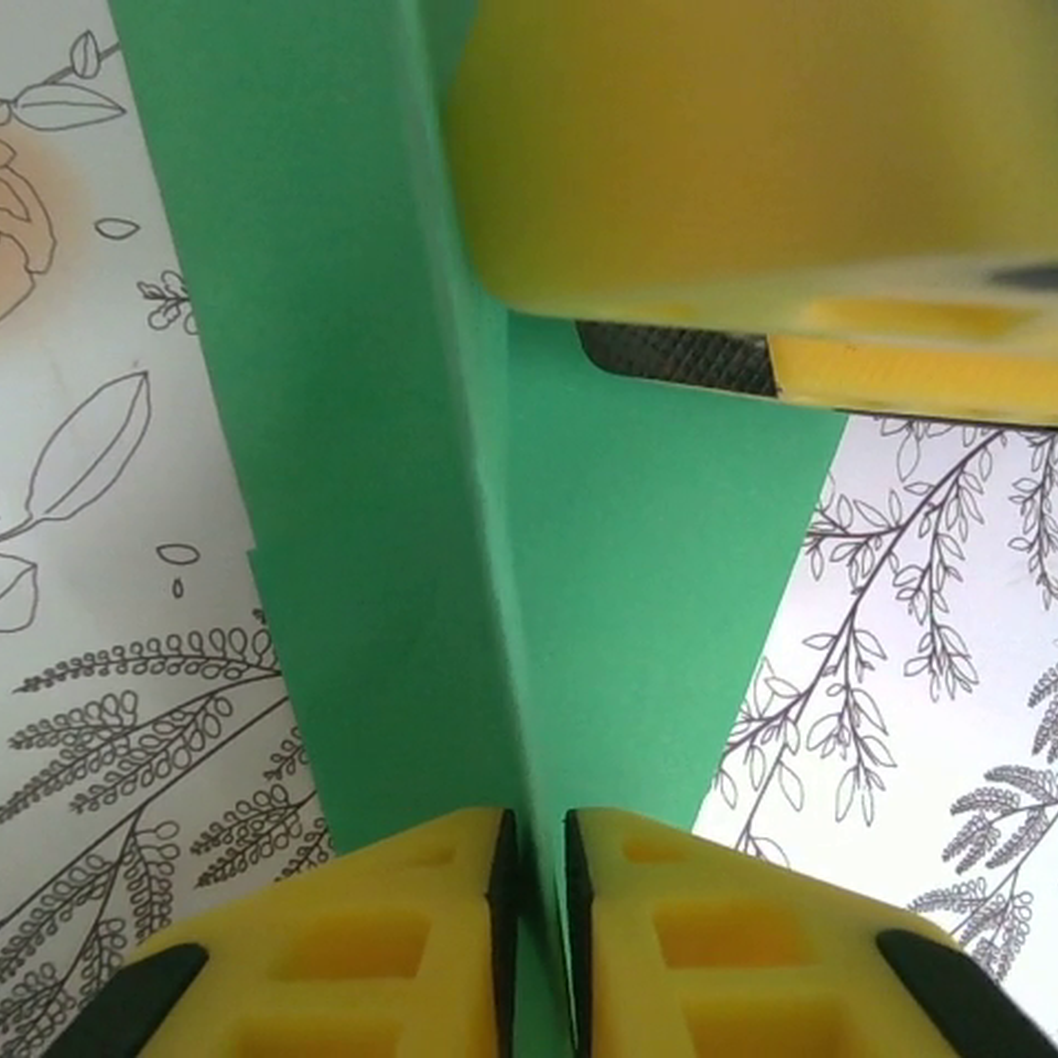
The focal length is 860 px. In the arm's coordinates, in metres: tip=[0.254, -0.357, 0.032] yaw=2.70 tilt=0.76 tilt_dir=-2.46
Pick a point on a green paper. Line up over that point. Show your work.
Green paper: at (525, 552)
Where the gripper would land: (530, 840)
Offset right in the picture: about 0.005 m
Offset up in the picture: about 0.037 m
Picture right, in the arm's axes = (cos(yaw), sin(yaw)) = (cos(2.70), sin(2.70)) = (-0.904, 0.427)
Picture up, in the arm's axes = (-sin(yaw), cos(yaw)) = (-0.427, -0.904)
Move = offset right * picture right + offset up * picture up = 0.005 * (-0.904, 0.427) + 0.037 * (-0.427, -0.904) = (-0.020, -0.031) m
Goal = tip + move = (0.254, -0.357) + (-0.020, -0.031) = (0.234, -0.388) m
Distance to move = sqrt((-0.020)^2 + (-0.031)^2) = 0.037 m
Lined up before moving (within 0.02 m)? 0.037 >= 0.02, so no
